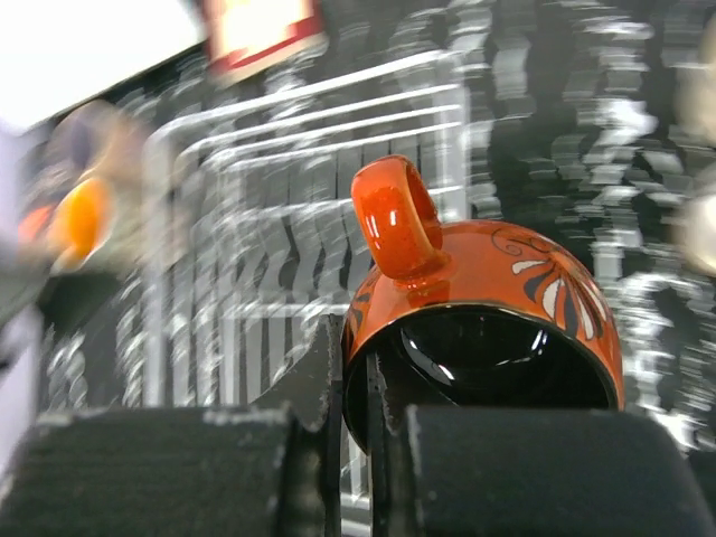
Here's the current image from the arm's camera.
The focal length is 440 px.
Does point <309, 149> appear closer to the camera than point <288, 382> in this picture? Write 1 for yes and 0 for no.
0
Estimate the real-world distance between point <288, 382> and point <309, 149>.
0.444 m
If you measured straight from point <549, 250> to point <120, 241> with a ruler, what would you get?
0.489 m
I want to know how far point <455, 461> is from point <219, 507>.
0.019 m
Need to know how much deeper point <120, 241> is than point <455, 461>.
0.448 m
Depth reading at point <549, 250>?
0.116 m
